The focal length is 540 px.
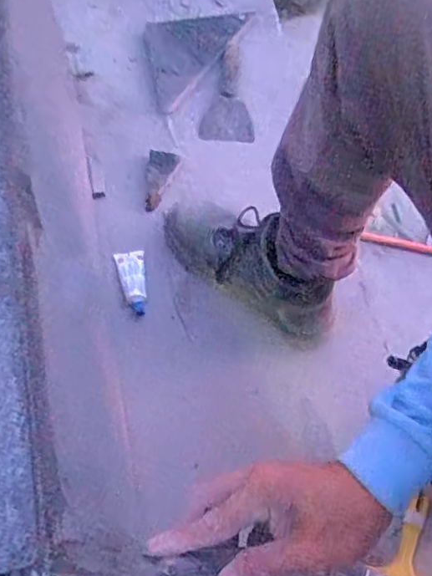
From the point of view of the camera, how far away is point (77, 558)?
662 millimetres

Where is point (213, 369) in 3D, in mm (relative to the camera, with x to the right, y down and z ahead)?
(-3, 130, 839)

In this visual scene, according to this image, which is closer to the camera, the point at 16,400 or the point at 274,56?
the point at 16,400

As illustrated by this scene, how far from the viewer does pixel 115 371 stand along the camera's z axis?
79.5 centimetres

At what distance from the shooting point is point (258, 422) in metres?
0.826

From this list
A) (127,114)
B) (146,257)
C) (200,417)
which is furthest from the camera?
(127,114)

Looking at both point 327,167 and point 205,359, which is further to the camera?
point 205,359

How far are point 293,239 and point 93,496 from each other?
0.427 m

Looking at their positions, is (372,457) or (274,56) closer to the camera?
(372,457)

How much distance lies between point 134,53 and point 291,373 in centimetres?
72.5

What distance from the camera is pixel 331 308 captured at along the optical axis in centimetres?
85.6

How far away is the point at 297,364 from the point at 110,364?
289mm

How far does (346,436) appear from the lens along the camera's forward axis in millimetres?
826

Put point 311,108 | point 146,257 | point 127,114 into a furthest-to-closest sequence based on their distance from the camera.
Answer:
point 127,114 → point 146,257 → point 311,108

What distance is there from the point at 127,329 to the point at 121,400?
107mm

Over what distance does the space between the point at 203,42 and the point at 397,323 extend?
27.22 inches

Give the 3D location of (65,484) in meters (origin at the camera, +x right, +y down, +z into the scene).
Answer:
(-0.196, 0.258, 0.700)

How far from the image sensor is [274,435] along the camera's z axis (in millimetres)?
823

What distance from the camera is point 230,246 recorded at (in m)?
0.842

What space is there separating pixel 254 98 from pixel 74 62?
346mm

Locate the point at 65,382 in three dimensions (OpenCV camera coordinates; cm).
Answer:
(-21.0, 13.4, 76.1)

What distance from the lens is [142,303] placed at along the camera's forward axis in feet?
2.781

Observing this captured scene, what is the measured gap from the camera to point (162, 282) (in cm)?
88.3
